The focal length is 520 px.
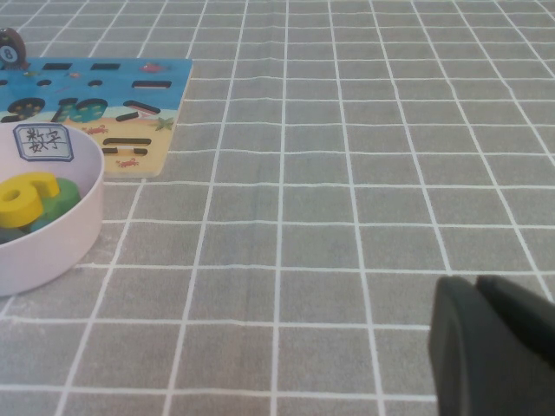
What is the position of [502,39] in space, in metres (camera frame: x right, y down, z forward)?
(0.233, -0.176, 0.530)

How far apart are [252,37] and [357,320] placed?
0.38 m

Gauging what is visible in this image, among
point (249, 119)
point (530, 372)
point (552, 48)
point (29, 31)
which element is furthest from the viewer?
point (29, 31)

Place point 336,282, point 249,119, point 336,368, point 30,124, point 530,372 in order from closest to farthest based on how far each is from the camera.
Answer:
1. point 530,372
2. point 336,368
3. point 336,282
4. point 30,124
5. point 249,119

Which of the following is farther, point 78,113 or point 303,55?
point 303,55

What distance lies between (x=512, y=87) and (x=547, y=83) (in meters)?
0.03

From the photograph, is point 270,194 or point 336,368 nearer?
point 336,368

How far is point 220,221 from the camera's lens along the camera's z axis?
34.2 cm

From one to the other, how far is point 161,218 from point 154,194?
2.8 centimetres

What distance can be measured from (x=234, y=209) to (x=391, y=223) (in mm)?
103

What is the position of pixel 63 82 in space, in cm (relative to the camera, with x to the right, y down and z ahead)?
(-19.1, -12.2, 48.8)

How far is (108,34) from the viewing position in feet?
1.89

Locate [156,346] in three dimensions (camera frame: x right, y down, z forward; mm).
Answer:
(-58, 68, 269)

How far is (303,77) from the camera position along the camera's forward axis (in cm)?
48.8

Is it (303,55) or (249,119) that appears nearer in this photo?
(249,119)

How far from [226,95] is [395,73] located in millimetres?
157

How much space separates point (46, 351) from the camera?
271 millimetres

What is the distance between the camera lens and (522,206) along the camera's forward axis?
1.112 ft

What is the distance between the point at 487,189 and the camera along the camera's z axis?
1.161 feet

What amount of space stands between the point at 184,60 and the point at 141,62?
0.135 ft

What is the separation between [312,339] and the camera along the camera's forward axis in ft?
0.88

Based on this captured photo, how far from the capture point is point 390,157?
387 mm

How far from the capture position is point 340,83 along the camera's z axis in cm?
47.6
